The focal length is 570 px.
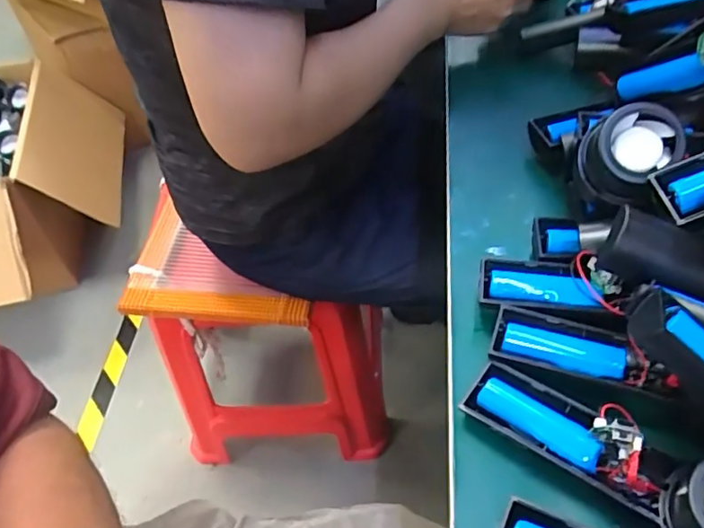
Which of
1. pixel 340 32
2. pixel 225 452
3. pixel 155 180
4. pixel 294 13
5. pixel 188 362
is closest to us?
pixel 294 13

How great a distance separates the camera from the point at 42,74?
1291 millimetres

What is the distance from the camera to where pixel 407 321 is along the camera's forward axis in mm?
1185

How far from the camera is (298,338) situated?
1.141 m

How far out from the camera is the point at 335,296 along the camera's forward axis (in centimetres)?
66.8

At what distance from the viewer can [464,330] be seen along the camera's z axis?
366 mm

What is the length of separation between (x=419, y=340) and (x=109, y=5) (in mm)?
841

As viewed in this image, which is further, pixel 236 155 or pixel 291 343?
pixel 291 343

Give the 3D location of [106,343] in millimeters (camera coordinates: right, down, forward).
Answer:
(-568, 187, 1336)

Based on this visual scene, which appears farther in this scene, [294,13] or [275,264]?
[275,264]

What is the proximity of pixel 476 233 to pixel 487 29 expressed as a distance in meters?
0.226

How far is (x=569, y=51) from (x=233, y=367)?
2.947 ft

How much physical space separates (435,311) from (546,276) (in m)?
0.797

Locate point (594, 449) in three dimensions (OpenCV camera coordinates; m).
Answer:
(0.125, 0.095, 0.285)

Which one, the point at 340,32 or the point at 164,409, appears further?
the point at 164,409

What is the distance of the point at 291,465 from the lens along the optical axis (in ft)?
3.317

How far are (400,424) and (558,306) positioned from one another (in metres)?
0.747

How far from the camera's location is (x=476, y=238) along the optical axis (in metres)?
0.419

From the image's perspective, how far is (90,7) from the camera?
1.258 metres

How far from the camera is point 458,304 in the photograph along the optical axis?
0.378m

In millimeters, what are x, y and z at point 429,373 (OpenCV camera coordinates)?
(157, 221, 1138)

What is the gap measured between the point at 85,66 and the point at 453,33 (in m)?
1.088

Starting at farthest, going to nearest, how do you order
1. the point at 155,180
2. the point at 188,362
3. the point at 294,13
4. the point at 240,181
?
1. the point at 155,180
2. the point at 188,362
3. the point at 240,181
4. the point at 294,13
